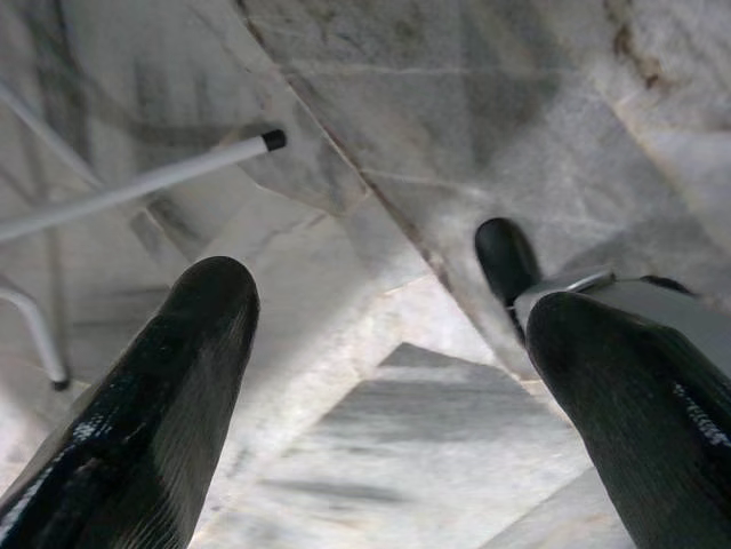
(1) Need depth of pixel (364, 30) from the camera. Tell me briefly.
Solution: Its depth is about 61.9 cm.
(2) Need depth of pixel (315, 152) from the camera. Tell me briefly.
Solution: Its depth is about 65.6 cm.
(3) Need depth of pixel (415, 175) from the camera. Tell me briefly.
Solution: Its depth is about 63.8 cm.
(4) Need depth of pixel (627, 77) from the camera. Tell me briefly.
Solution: Its depth is about 57.9 cm.
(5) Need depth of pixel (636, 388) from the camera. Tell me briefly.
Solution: Its depth is about 6.9 cm.
